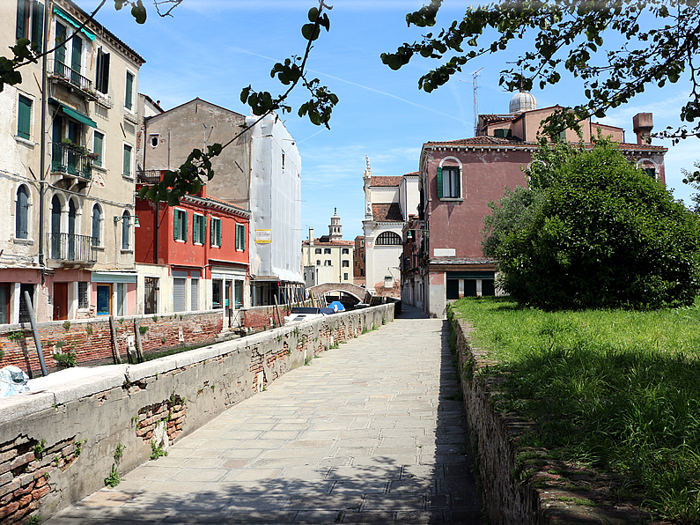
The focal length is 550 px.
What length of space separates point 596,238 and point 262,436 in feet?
27.5

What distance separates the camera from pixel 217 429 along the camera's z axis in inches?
277

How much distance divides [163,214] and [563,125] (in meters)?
24.3

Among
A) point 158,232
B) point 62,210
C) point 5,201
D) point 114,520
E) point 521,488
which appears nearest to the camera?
point 521,488

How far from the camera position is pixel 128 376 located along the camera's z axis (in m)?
5.48

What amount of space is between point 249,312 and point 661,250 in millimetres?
20102

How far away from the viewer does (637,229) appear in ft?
36.6

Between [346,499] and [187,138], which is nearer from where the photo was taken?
[346,499]

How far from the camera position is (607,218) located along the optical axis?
11619 mm

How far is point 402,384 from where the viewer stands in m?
9.98

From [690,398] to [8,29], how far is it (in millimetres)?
19677

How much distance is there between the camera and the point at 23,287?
59.5 ft

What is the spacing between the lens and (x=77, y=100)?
2082cm

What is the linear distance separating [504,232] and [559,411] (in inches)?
911

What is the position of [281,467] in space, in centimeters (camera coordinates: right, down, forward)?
(-69, 205, 552)

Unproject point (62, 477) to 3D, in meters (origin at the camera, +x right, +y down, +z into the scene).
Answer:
(-2.27, 1.70, 4.38)

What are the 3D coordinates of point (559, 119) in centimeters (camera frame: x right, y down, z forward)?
(207, -142, 543)

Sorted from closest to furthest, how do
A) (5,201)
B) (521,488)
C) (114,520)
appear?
(521,488) → (114,520) → (5,201)

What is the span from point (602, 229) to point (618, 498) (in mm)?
10491

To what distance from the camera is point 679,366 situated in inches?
165

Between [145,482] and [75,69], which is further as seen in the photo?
[75,69]

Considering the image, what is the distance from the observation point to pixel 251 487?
497 cm

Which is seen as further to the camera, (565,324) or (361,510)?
(565,324)
